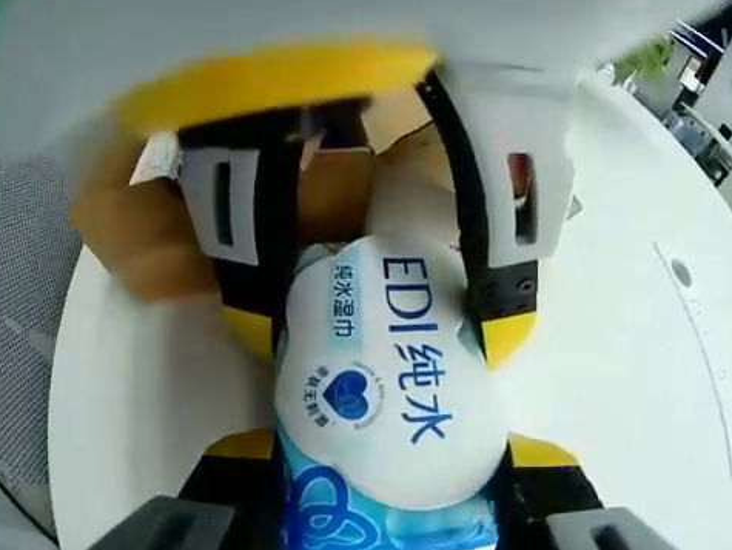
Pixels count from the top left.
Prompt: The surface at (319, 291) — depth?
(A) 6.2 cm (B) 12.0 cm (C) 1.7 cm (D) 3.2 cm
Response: (B) 12.0 cm

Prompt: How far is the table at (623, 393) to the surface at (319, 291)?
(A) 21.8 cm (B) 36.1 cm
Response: (A) 21.8 cm

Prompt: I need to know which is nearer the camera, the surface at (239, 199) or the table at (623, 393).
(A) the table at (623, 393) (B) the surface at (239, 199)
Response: (B) the surface at (239, 199)

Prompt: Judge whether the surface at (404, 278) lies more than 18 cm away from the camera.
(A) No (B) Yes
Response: (A) No

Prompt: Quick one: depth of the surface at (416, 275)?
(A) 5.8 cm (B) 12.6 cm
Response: (B) 12.6 cm

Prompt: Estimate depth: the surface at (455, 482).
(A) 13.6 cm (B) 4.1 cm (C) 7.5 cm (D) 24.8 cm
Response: (C) 7.5 cm

